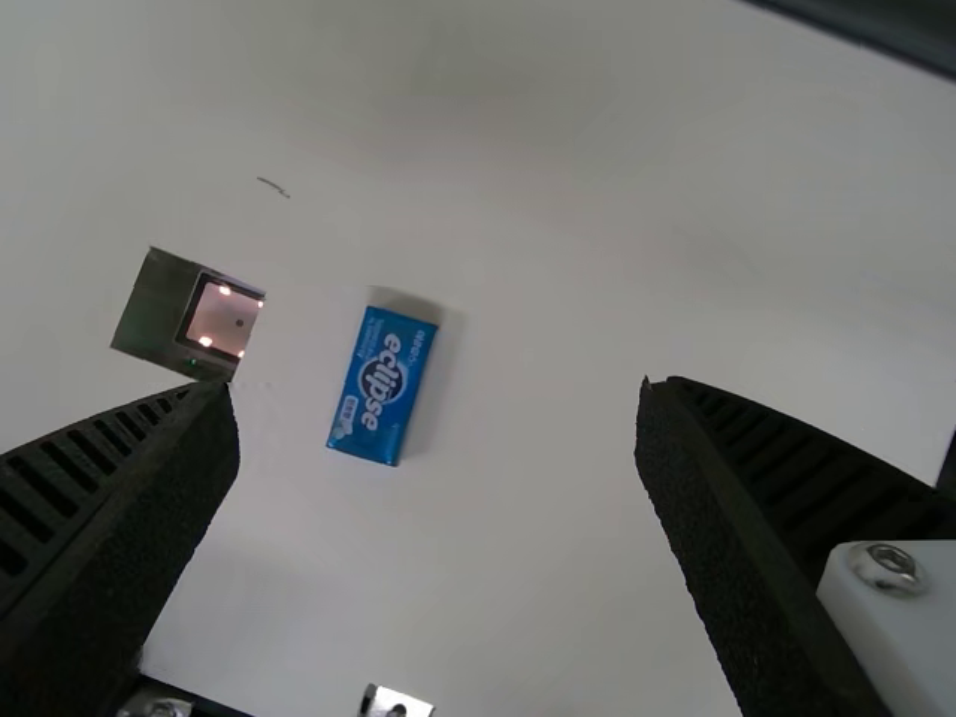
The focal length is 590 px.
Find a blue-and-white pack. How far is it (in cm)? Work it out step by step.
Location: (393, 344)
Opposite edges: (361, 456), (402, 315)
Size in pixels = √((402 − 361)² + (456 − 315)²) = 147 px
Physical size ≈ 7.5 cm
Distance = focal length × physical size / size in pixels = 590 × 7.5 / 147 = 30.1 cm
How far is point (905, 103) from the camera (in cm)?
33.0
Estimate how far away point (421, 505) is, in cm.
32.4
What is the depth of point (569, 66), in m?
0.330
